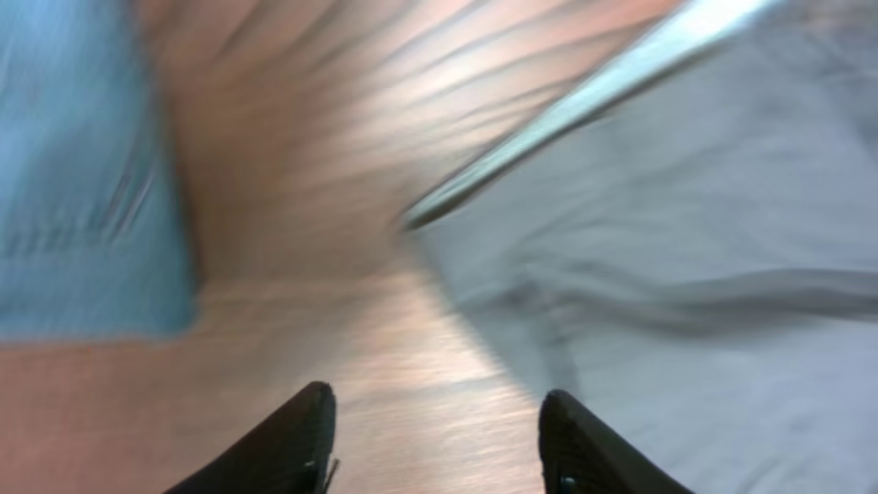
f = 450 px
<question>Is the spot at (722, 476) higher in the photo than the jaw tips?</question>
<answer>no</answer>
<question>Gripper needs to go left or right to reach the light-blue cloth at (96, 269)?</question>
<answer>left</answer>
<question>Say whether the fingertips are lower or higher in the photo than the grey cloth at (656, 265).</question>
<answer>lower</answer>
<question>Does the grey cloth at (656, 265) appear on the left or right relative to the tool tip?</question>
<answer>right</answer>
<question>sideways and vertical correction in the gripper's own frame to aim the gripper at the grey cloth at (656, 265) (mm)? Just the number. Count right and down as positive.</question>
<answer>113, 38</answer>
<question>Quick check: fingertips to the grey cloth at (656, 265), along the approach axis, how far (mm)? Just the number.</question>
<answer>133</answer>
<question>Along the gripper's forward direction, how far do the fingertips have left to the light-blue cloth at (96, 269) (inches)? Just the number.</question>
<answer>2.6</answer>
